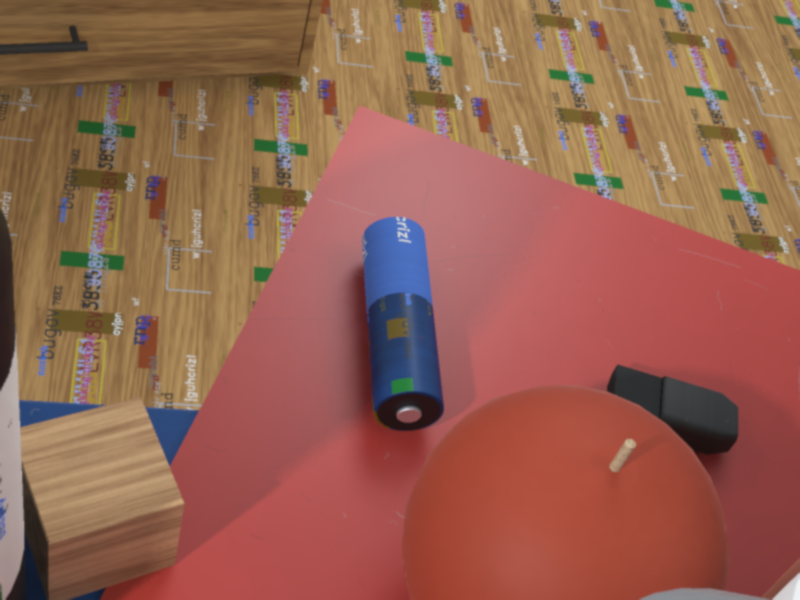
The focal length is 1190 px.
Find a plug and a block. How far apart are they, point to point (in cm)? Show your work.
Plug: pixel (681, 408), depth ≈ 37.3 cm
Block: pixel (98, 499), depth ≈ 28.6 cm
Difference across the image ≈ 16.1 cm
Depth difference = 37.3 - 28.6 = 8.7 cm
Distance = √(difference across the image² + depth difference²) = √(16.1² + 8.7²) = 18.3 cm
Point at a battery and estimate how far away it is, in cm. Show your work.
Position in the image: (401, 326)
Edges: (368, 326), (434, 321)
Span in pixels = √((434 - 368)² + (326 - 321)²) = 66 px
Real span ≈ 2.0 cm
Depth = focal length · real span / span in pixels = 1190 · 2.0 / 66 = 36.1 cm
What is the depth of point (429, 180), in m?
0.433
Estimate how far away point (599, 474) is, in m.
0.271
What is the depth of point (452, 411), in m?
0.368
